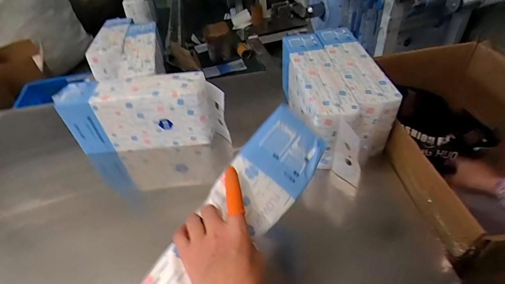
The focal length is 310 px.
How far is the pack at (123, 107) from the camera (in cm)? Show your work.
Edges: (60, 116), (209, 104)
Real size ≈ 35.9 cm
Size in pixels = √((209 - 60)² + (116 - 104)²) = 149 px
Depth = focal length · real size / size in pixels = 310 · 35.9 / 149 = 74.7 cm
